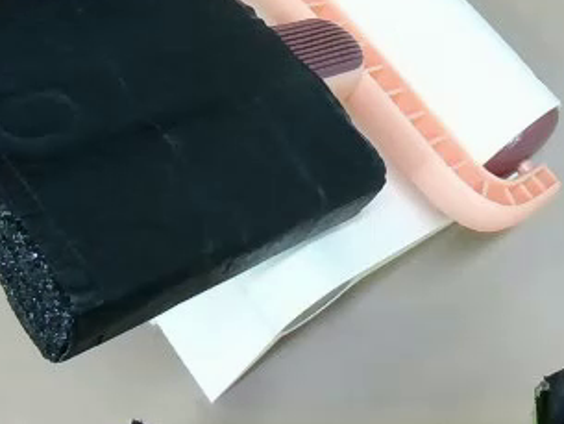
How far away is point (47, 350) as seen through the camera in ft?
0.36

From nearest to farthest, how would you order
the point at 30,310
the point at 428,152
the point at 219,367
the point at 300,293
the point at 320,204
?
the point at 30,310, the point at 320,204, the point at 300,293, the point at 428,152, the point at 219,367

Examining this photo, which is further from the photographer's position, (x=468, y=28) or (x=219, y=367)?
(x=219, y=367)

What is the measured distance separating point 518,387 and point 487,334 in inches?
0.91

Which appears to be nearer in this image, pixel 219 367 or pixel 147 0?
pixel 147 0

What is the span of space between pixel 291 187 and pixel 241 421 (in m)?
0.14

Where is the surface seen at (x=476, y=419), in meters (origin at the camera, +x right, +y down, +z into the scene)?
(0.070, 0.075, 0.228)

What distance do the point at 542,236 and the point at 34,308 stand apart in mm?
186

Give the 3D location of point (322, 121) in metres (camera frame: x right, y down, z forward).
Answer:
(0.009, -0.021, 0.154)

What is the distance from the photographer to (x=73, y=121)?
0.401ft

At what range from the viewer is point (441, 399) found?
23.1cm

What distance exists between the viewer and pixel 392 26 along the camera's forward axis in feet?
0.65

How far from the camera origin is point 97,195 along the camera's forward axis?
0.379ft

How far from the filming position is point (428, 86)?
0.19m

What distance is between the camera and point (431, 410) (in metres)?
0.23

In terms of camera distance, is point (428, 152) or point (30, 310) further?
point (428, 152)

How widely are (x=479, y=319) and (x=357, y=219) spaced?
0.09 m

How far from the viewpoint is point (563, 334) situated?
0.743 feet

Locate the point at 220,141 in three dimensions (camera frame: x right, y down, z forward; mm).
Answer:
(-12, -14, 136)

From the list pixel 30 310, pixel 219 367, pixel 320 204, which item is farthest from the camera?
pixel 219 367

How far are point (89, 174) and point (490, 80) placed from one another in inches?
4.95

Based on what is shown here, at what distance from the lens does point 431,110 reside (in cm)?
19.3
